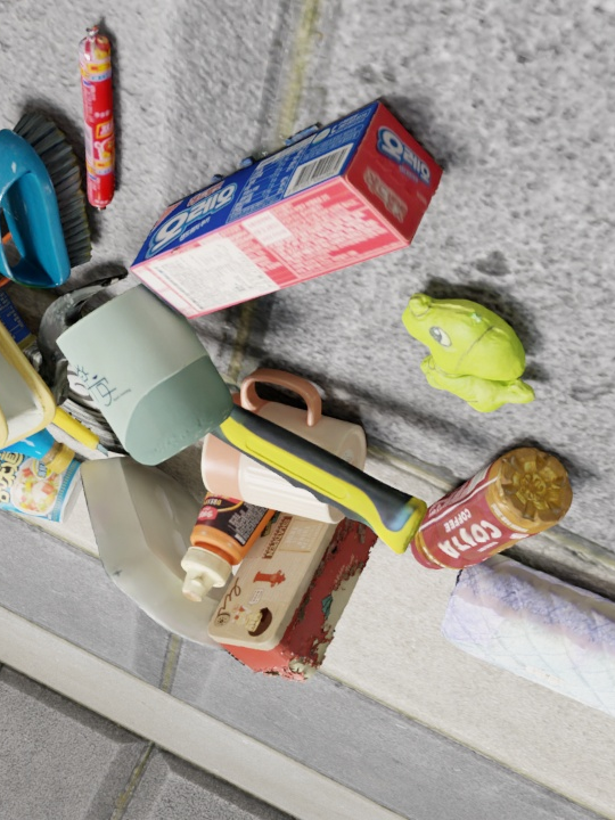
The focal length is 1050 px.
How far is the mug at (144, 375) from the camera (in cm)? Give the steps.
Opposite edges: (101, 305), (194, 443)
Real size ≈ 11.4 cm
Apparent size = √((194 − 101)² + (443 − 305)²) = 166 px
Depth = focal length × real size ÷ apparent size = 1050 × 11.4 ÷ 166 = 72.1 cm
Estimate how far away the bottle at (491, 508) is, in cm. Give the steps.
Opposite edges: (409, 549), (566, 471)
Real size ≈ 13.0 cm
Apparent size = √((566 − 409)² + (549 − 471)²) = 175 px
Depth = focal length × real size ÷ apparent size = 1050 × 13.0 ÷ 175 = 78.0 cm
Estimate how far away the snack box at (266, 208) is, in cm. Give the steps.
Opposite edges: (144, 283), (432, 155)
Real size ≈ 18.1 cm
Apparent size = √((432 − 144)² + (283 − 155)²) = 315 px
Depth = focal length × real size ÷ apparent size = 1050 × 18.1 ÷ 315 = 60.3 cm
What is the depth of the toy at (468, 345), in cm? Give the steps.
Opposite edges: (410, 297), (533, 398)
Real size ≈ 9.7 cm
Apparent size = √((533 − 410)² + (398 − 297)²) = 159 px
Depth = focal length × real size ÷ apparent size = 1050 × 9.7 ÷ 159 = 64.1 cm
